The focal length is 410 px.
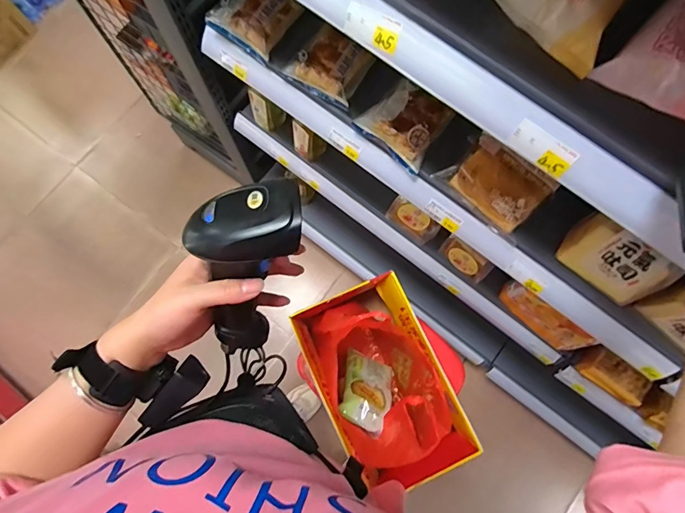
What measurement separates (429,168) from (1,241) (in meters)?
1.505

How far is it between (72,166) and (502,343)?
1560mm

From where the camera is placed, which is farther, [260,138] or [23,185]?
[23,185]

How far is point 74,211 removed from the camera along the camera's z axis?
4.590ft

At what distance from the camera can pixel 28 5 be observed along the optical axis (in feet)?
4.601

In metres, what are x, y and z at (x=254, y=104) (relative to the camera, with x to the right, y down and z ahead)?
(-0.180, -0.309, 0.822)

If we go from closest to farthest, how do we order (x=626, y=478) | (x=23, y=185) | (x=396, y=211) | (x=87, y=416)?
(x=626, y=478), (x=87, y=416), (x=396, y=211), (x=23, y=185)

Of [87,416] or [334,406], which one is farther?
[334,406]

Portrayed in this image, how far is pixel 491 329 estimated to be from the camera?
125.5cm

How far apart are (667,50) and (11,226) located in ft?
5.733

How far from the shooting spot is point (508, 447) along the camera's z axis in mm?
1139

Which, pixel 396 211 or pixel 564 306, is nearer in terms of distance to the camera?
pixel 564 306

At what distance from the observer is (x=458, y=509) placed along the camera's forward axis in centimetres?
115.4

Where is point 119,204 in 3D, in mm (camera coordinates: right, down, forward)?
(-792, -185, 1416)

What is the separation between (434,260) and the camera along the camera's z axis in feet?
2.914

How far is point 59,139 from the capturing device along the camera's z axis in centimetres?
150.5

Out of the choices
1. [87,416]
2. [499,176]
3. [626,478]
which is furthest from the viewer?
[499,176]

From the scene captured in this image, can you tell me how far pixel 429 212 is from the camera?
643 mm

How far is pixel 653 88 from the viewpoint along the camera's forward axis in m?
0.357

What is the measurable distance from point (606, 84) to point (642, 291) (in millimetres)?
318

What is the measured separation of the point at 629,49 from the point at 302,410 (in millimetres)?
1163

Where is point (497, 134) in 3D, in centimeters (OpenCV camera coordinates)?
(15.1, -11.8, 40.2)

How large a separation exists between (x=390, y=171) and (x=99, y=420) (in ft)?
1.610
